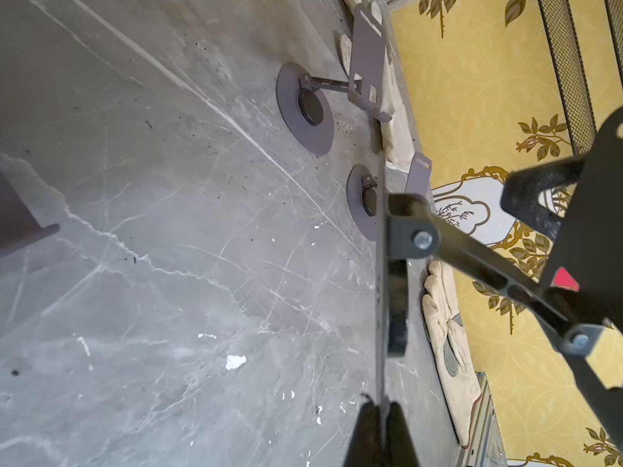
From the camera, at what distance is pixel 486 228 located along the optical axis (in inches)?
24.80

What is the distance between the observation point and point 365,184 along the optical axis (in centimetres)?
40.6

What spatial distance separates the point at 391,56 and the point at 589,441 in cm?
76.4

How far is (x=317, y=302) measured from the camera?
1.004 feet

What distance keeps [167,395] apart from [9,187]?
11.2cm

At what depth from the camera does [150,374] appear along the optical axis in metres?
0.20

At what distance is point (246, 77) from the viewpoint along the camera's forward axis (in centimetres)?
29.1

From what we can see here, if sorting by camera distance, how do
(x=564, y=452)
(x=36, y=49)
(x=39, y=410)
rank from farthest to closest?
(x=564, y=452) > (x=36, y=49) > (x=39, y=410)

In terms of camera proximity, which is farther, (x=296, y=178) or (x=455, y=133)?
(x=455, y=133)

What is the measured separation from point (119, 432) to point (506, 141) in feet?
2.12

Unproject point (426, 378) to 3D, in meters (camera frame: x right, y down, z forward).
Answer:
(0.156, 0.181, 0.451)

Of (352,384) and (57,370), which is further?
(352,384)

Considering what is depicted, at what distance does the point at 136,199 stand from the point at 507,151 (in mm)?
604

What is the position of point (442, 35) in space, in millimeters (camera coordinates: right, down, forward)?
(246, -348, 613)

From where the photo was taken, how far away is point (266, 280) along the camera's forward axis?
0.27 metres

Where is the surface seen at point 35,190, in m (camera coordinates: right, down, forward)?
(-0.116, -0.018, 0.175)

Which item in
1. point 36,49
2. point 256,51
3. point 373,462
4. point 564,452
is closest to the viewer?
point 373,462

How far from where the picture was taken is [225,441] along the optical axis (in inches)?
8.62

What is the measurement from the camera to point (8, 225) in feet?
0.49

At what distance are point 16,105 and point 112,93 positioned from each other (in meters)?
0.04

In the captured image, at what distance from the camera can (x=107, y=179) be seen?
0.648ft

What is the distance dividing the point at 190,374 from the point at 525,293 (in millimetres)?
179

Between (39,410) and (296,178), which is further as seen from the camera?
(296,178)
